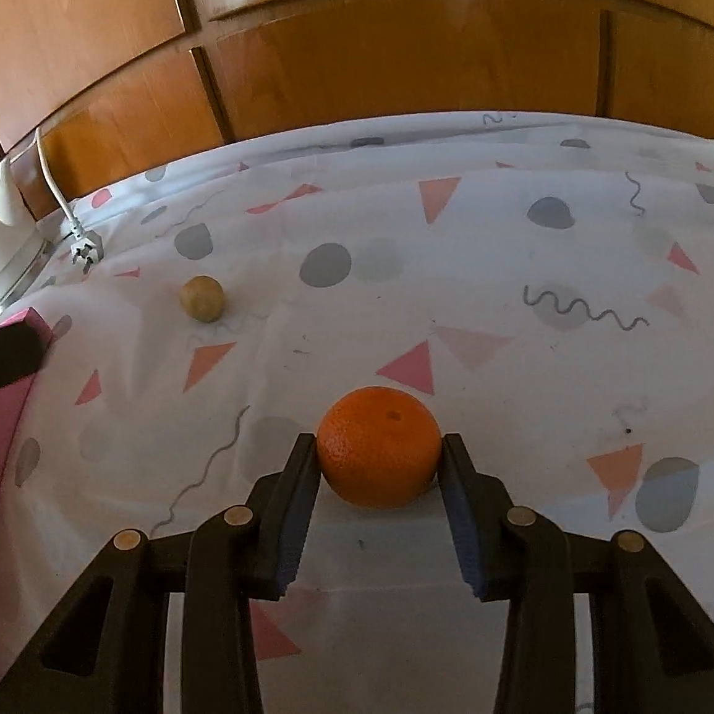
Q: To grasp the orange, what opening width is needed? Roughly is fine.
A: 4 cm
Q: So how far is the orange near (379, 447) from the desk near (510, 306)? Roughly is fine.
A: 11 cm
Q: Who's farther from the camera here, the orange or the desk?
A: The desk
